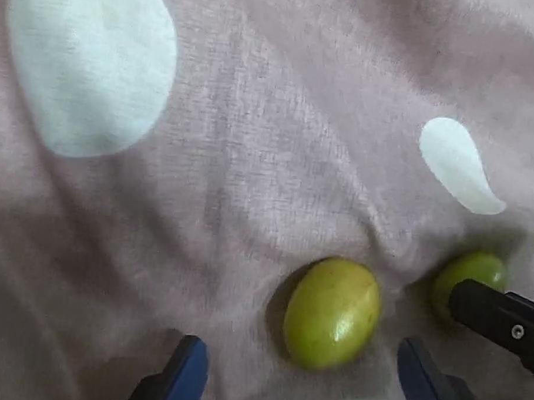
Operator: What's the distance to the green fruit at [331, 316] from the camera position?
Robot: approx. 0.120 metres
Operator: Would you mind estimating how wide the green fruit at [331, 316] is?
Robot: approx. 0.033 metres
